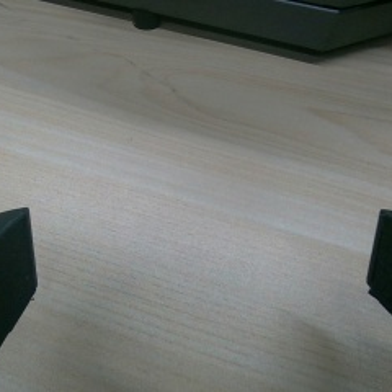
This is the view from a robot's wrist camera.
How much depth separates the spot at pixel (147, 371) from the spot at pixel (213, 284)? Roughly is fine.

2 cm, approximately.

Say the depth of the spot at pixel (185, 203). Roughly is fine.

It's about 17 cm away.

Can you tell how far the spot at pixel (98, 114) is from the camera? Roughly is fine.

Roughly 20 cm from the viewpoint.

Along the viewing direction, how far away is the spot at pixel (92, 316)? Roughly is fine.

Depth: 13 cm.

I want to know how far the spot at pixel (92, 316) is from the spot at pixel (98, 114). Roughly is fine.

roughly 12 cm

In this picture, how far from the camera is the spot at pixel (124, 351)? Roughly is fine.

Somewhere near 13 cm.

